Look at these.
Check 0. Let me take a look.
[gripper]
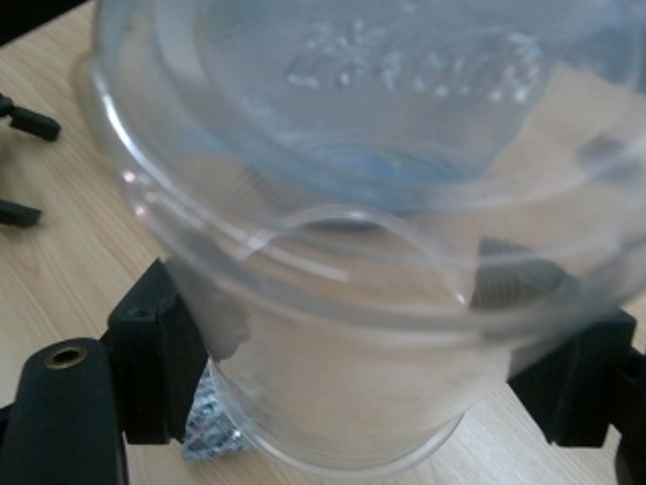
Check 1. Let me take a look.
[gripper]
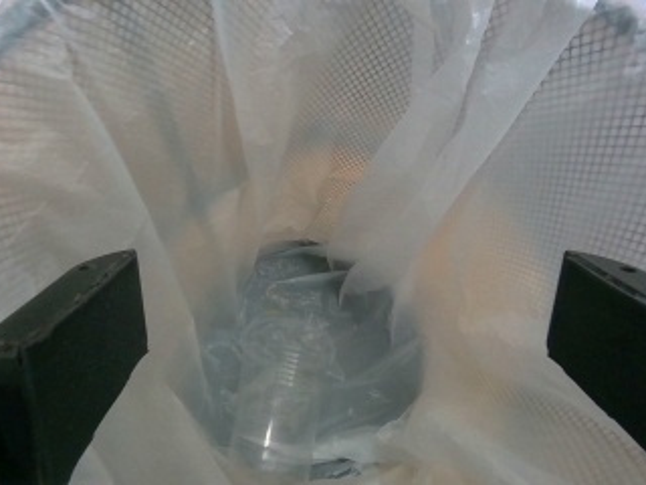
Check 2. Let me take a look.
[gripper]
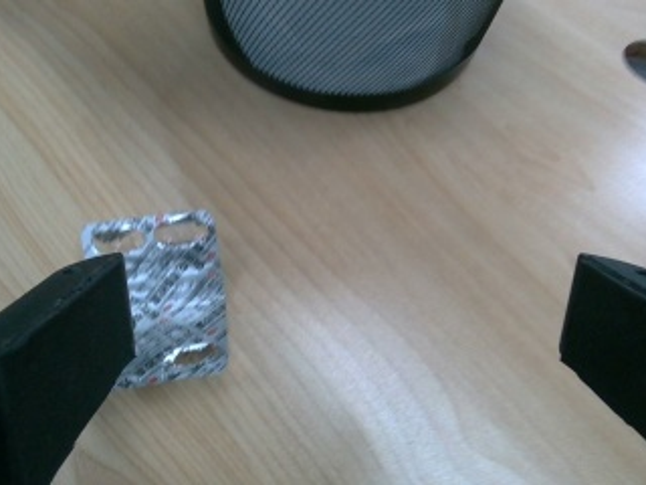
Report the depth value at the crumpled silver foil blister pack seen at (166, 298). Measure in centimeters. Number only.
19.5
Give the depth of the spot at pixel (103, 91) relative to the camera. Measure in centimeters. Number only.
25.6
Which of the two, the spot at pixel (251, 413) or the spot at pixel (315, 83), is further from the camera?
spot at pixel (315, 83)
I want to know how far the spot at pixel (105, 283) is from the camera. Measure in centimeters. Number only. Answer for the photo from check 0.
34.2
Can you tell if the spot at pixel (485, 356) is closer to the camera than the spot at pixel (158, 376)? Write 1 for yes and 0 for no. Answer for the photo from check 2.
0
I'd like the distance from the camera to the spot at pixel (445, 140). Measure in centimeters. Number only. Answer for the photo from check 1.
20.1
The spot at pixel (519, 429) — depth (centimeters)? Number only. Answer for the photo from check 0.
28.4
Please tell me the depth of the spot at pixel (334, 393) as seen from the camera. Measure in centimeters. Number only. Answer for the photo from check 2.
18.9
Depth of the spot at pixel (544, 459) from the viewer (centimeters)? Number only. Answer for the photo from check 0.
27.6
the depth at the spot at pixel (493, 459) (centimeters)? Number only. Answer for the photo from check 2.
18.3
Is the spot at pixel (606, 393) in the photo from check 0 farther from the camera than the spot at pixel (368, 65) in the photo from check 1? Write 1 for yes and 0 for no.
0
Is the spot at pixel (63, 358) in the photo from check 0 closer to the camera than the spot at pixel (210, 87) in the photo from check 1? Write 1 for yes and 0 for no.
1
